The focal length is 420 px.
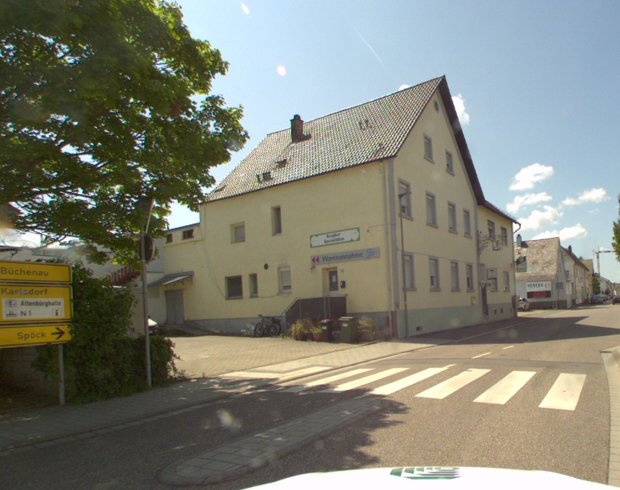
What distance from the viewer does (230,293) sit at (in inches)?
1006

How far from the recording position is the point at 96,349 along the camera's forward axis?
9364 millimetres

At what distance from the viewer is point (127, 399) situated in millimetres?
8969

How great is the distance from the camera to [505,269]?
31.0 m

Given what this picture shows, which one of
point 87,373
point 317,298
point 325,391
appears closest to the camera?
point 325,391

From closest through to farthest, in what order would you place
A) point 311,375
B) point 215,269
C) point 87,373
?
point 87,373
point 311,375
point 215,269

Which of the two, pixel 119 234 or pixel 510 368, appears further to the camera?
pixel 119 234

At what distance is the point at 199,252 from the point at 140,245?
17531 millimetres

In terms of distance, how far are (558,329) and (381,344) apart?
943cm

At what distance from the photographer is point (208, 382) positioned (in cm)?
1027

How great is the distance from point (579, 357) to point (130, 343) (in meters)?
10.5

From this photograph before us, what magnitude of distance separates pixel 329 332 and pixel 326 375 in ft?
26.6

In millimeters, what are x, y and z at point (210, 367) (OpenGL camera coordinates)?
(-2727, -3514, -13023)

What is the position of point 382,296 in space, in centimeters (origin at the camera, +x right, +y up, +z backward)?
(329, -220, -1862)

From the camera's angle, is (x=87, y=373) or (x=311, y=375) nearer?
(x=87, y=373)

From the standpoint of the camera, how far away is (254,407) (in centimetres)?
700

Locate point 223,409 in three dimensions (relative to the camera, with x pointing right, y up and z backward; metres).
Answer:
(-1.31, -2.59, -7.04)

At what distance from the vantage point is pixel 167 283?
87.8 feet

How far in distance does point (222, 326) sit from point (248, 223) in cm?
603

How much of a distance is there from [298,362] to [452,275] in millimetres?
13546

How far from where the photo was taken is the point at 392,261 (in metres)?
18.5

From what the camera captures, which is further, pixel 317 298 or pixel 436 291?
pixel 436 291

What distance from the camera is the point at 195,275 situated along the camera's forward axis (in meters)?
27.7
